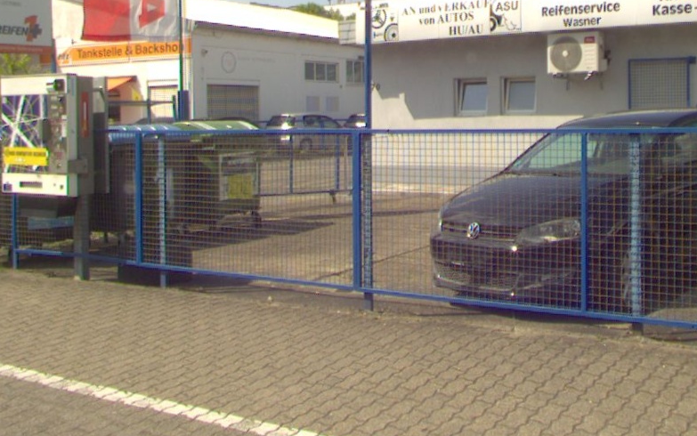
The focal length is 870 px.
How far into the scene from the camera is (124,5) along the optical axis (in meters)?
12.7

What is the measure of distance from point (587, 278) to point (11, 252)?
24.7ft

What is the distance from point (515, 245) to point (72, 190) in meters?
4.06

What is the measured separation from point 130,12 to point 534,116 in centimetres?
712

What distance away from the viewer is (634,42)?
1422 cm

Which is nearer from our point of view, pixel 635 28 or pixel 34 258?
pixel 34 258

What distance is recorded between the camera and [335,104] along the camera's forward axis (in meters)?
37.0

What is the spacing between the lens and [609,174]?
523 centimetres

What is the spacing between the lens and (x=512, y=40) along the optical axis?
15.5 m

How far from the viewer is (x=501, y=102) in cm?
1575

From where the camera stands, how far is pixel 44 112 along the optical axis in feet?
25.7

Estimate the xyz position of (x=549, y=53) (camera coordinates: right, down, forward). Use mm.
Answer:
(3431, -2687, 14492)

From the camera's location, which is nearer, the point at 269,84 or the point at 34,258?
the point at 34,258

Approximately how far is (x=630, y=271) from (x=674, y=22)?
8221mm

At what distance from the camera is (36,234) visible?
9.03 metres

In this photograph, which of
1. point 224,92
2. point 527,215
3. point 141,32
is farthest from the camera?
point 224,92

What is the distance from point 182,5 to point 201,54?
1753 cm

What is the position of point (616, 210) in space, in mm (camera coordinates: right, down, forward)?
(1668, -45, 5354)

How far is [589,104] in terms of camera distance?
48.5 ft

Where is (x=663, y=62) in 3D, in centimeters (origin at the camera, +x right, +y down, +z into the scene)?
(520, -246, 1394)

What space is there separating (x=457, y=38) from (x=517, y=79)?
1396 millimetres

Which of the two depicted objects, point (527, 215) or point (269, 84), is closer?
point (527, 215)

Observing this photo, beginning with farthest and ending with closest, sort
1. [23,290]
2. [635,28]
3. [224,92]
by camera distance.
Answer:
[224,92] → [635,28] → [23,290]
